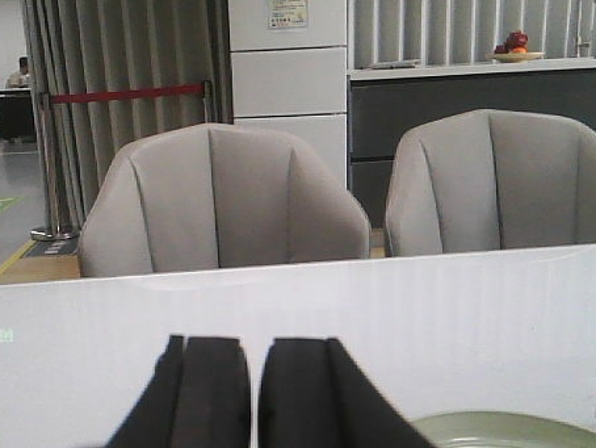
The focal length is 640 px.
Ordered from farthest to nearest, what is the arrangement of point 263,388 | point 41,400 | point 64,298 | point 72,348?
1. point 64,298
2. point 72,348
3. point 41,400
4. point 263,388

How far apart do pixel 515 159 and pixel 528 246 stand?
0.161 metres

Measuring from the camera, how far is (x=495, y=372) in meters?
0.582

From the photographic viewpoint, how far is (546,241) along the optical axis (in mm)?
1205

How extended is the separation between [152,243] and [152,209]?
59mm

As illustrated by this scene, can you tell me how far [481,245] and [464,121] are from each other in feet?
0.781

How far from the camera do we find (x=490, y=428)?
45.9cm

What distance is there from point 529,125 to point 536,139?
0.103 ft

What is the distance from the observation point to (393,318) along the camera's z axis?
0.704 m

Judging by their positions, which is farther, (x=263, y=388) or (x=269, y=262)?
(x=269, y=262)

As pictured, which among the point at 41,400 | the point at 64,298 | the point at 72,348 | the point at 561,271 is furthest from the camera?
the point at 561,271

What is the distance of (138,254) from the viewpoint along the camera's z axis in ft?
3.492

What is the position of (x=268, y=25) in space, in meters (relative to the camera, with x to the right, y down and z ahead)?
(-0.143, -0.946, 3.089)

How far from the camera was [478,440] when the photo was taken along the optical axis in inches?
17.97

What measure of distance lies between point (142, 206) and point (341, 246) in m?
0.346

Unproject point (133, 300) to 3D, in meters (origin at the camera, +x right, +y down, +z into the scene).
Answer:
(-0.200, 0.092, 0.770)

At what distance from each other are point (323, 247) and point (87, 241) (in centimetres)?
39.1

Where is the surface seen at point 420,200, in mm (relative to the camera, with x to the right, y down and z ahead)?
(216, -42, 1155)

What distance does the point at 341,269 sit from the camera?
0.864 m

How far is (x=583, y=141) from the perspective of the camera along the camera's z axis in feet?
3.930

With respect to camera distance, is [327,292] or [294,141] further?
[294,141]

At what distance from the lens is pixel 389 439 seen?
0.267 ft

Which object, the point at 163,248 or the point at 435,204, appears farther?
the point at 435,204
